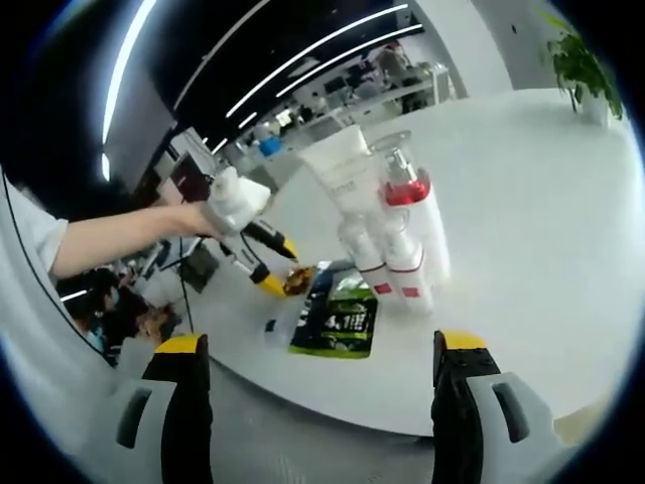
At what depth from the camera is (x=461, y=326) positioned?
0.164 metres

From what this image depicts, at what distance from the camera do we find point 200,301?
550 millimetres

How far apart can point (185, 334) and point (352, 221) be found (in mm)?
543

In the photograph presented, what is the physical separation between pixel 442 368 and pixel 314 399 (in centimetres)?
17.4

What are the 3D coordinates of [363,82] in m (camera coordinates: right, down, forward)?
(0.873, -3.220, 3.336)

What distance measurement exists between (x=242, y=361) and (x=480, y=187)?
48.3 cm

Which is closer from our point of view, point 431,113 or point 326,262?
point 326,262

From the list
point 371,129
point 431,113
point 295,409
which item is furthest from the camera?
point 371,129

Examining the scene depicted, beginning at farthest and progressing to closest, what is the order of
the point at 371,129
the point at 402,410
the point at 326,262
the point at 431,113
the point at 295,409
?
the point at 371,129
the point at 431,113
the point at 326,262
the point at 295,409
the point at 402,410

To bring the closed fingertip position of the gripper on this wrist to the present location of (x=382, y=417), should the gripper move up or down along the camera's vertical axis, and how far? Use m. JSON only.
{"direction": "down", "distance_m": 0.104}

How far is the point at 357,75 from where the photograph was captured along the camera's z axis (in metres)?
3.356

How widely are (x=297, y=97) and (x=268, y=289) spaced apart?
15.579ft

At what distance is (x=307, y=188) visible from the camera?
0.748 metres

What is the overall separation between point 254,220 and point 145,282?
5.027ft

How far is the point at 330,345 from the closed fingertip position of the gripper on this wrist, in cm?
12.6

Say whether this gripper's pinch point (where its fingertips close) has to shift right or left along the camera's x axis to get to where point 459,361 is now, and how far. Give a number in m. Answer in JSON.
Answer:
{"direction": "right", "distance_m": 0.049}

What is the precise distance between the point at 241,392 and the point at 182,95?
4088 millimetres

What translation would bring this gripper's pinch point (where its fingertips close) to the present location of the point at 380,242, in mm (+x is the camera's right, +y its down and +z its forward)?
(35, -55, 33)

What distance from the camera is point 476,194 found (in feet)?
0.891

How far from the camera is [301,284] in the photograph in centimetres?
35.3

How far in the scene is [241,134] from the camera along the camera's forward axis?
13.634ft

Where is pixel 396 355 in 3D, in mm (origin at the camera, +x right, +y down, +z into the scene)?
(77, 113, 183)

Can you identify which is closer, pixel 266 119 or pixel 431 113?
pixel 431 113

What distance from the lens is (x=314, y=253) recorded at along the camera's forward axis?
404 mm

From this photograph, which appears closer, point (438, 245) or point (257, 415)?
point (438, 245)

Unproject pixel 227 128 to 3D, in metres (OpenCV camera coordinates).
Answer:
(-2.048, -2.527, 3.929)

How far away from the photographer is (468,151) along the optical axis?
36.8cm
